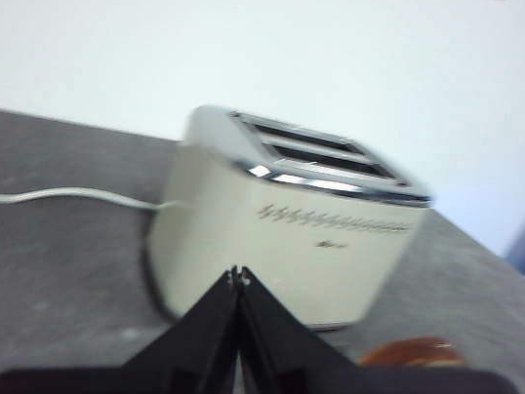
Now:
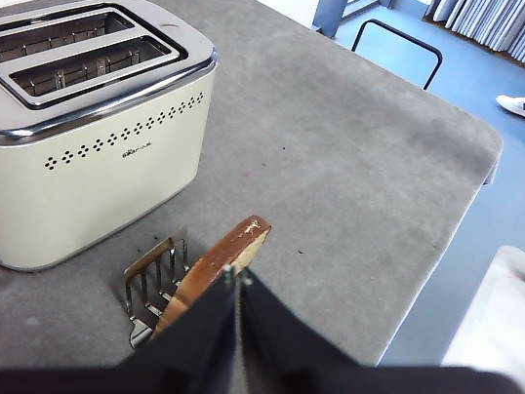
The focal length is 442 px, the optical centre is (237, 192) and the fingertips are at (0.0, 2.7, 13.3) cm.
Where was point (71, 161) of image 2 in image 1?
[278, 221]
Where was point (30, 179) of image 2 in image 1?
[241, 219]
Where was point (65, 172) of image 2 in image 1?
[269, 229]
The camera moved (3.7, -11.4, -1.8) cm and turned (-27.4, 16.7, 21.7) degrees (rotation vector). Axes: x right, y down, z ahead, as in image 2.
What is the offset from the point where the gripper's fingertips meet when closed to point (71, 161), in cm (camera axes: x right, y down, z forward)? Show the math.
Same point in image 1: (278, 221)
Lens distortion: small
With the camera's turn undone = (278, 221) rotated by (27.4, -16.7, -21.7) degrees = (111, 8)
Disparity in y = 8 − 161 = -153 px
Pixels from centre = 8 − 192 = -184 px
Depth = (focal length × move down − pixels from centre × move ahead) / disparity = (442 × (-11.4) − (-184) × (-1.8)) / (-153) = (-5038.8 − 331.2) / (-153) = -5370 / (-153) = 35.1 cm
Right of the camera = (x − centre x) × depth / focal length = (71 − 237) × 35.1 / 442 = -13.2 cm
Down from the camera = (y − centre y) × depth / focal length = (161 − 192) × 35.1 / 442 = -2.5 cm
Offset = (right, down, depth) − fingertips = (-13.2, -2.5, 35.1) − (0.0, 2.7, 13.3) = (-13.2, -5.2, 21.8) cm
Would closing now pinch that exact spot? no
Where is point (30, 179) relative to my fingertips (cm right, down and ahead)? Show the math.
Same point in image 1: (241, 219)
Lens distortion: small
With the camera's turn undone = (241, 219) rotated by (27.4, -16.7, -21.7) degrees = (71, 20)
Disparity in y = 20 − 179 = -159 px
Pixels from centre = 20 − 192 = -172 px
Depth = (focal length × move down − pixels from centre × move ahead) / disparity = (442 × (-11.4) − (-172) × (-1.8)) / (-159) = (-5038.8 − 309.6) / (-159) = -5348.4 / (-159) = 33.6 cm
Right of the camera = (x − centre x) × depth / focal length = (30 − 237) × 33.6 / 442 = -15.7 cm
Down from the camera = (y − centre y) × depth / focal length = (179 − 192) × 33.6 / 442 = -1.0 cm
Offset = (right, down, depth) − fingertips = (-15.7, -1.0, 33.6) − (0.0, 2.7, 13.3) = (-15.7, -3.7, 20.3) cm
Would closing now pinch that exact spot? no
